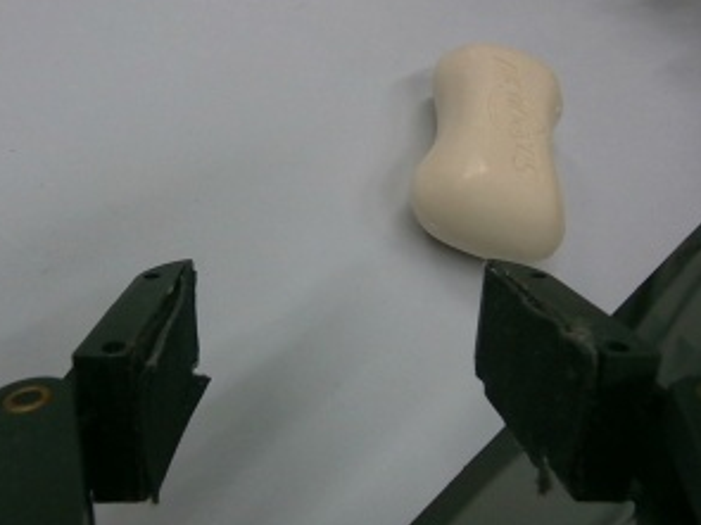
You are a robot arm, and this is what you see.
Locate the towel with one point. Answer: no towel visible
Farther one, the spot at pixel 245,509 or the spot at pixel 248,319? Answer: the spot at pixel 248,319
Could you estimate how much farther the spot at pixel 376,93 is from the camera than the spot at pixel 274,179? Answer: 0.036 m
